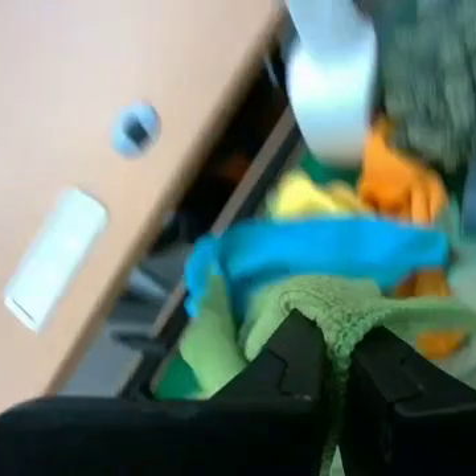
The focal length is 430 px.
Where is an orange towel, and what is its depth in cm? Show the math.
Location: (402, 187)
Edge pixels: (370, 206), (417, 160)
Size in pixels = sqrt((417 - 370)^2 + (206 - 160)^2) = 66 px
Physical size: about 5.7 cm
Depth = focal length * physical size / size in pixels = 430 * 5.7 / 66 = 37.1 cm
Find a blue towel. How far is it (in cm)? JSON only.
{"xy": [349, 246], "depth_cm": 33.0}
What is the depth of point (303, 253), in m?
0.338
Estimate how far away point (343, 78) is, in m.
0.354
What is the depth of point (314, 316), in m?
0.090
